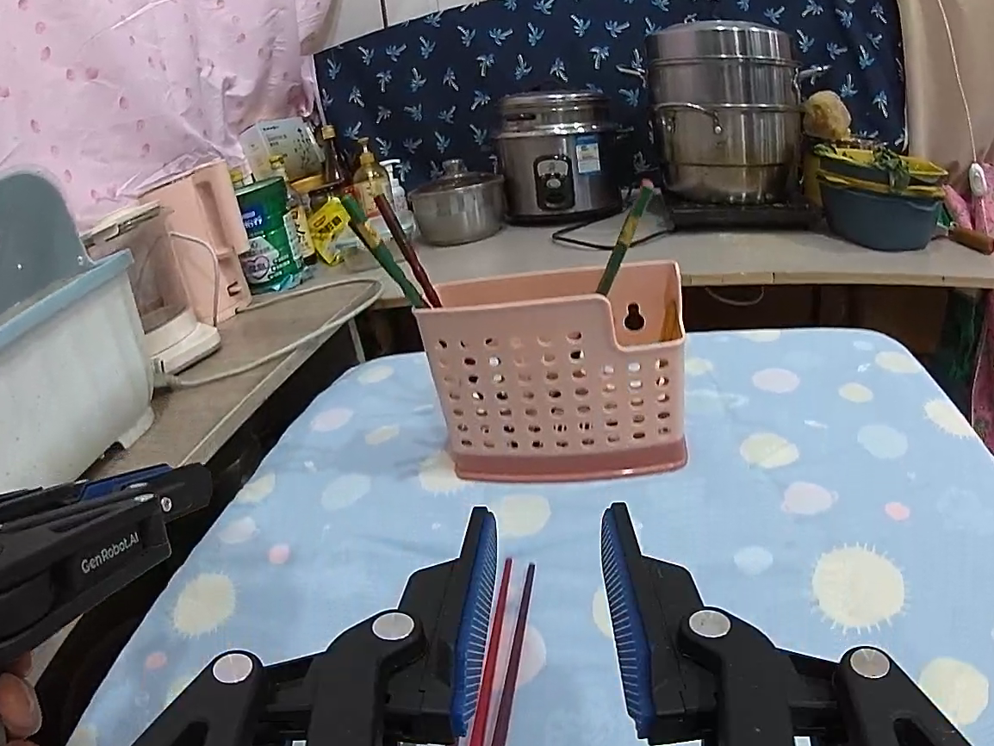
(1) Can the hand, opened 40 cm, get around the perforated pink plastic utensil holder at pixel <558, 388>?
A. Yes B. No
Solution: A
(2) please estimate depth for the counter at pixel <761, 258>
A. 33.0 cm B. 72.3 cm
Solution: B
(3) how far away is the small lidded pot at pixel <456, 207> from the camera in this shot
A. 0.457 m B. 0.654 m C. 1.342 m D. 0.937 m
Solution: D
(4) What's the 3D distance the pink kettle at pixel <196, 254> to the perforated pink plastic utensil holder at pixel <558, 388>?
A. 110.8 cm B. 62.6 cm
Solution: B
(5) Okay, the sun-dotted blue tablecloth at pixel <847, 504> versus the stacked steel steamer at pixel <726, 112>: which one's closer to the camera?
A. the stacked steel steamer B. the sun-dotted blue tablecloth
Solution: B
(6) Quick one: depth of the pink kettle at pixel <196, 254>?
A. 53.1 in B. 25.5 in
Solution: B
